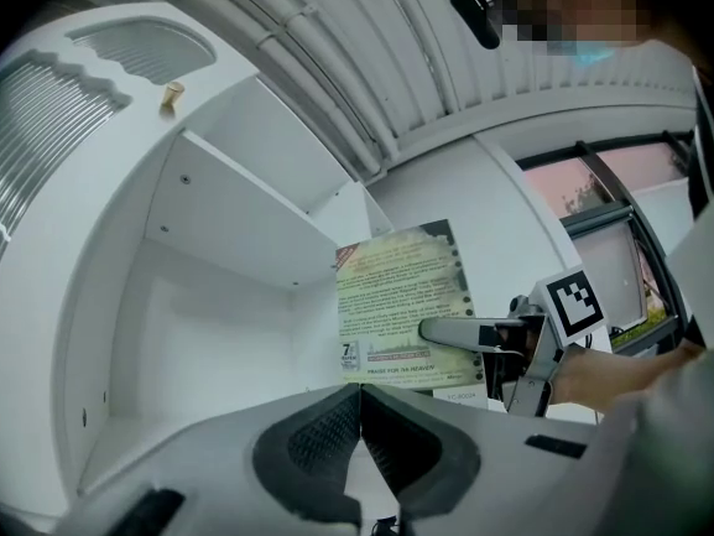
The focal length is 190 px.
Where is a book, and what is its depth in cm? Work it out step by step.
Position in the image: (401, 306)
Edge pixels: (338, 326), (472, 299)
Apparent size = √((472 - 338)² + (326 - 299)²) = 137 px
Actual size ≈ 17.0 cm
Depth = focal length × actual size / apparent size = 190 × 17.0 / 137 = 23.6 cm
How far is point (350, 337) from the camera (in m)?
0.24
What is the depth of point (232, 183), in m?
0.19
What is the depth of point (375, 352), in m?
0.22
